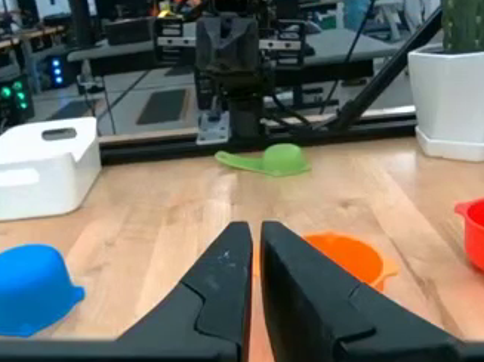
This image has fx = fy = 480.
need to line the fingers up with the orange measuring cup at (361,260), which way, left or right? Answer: Right, that's it.
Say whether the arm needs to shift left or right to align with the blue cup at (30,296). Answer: Pretty sure it's left.
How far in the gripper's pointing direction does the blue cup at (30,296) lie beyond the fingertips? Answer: Close to 9.0 inches.
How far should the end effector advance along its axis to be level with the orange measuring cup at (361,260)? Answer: The orange measuring cup at (361,260): 8.3 inches.
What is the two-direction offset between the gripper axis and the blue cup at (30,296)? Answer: You'd move 6.1 inches left and 6.8 inches down.
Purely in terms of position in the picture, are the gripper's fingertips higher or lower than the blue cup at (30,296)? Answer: The gripper's fingertips are higher in the picture.
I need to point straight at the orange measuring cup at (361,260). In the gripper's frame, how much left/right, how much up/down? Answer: You'd move 4.0 inches right and 5.0 inches down.
